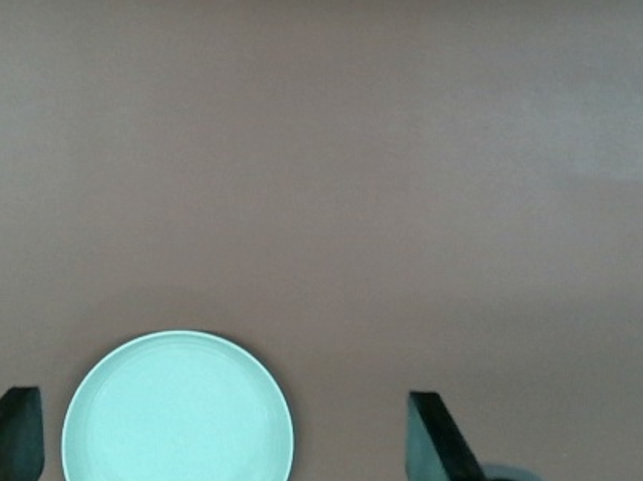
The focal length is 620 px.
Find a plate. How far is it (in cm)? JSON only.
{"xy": [176, 440], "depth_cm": 54.9}
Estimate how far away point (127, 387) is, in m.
0.55
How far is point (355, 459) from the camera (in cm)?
56.3
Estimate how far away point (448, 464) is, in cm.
11.6
